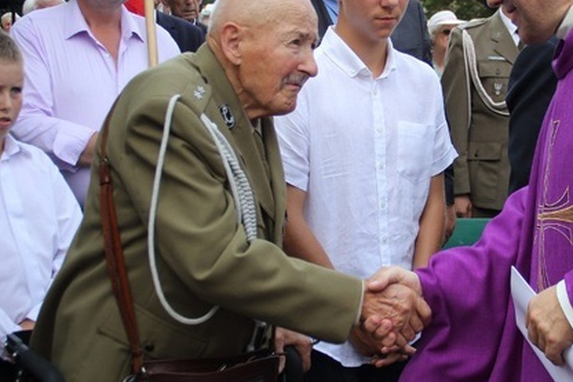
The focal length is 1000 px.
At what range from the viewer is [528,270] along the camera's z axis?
109 inches

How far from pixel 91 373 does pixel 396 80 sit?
1.73 metres

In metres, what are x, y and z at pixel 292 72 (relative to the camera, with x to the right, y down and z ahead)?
(0.02, -0.32, 2.75)

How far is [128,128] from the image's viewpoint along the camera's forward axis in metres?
2.54

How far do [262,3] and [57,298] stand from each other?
98 cm

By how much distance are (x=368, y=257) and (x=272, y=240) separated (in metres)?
0.88

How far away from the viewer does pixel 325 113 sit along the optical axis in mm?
3608

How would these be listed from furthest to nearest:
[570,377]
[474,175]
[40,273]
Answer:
[474,175] → [40,273] → [570,377]

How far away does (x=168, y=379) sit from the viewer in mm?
2513

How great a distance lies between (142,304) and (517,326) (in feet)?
3.35

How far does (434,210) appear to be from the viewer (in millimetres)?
3874

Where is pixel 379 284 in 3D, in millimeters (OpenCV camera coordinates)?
(270, 272, 2893)

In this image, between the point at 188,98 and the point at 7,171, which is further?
the point at 7,171

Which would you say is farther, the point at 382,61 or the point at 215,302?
the point at 382,61

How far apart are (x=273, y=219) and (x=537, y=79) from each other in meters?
1.57

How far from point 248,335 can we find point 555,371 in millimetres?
864

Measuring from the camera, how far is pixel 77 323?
2649 mm

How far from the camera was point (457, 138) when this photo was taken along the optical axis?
5.03m

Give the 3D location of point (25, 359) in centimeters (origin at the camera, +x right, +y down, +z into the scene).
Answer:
(-68, 44, 269)

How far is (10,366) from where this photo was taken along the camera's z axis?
138 inches

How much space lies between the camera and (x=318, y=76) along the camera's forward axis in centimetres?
364

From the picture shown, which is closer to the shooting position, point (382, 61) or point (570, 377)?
point (570, 377)

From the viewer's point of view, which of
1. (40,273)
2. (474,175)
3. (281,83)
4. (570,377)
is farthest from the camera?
(474,175)
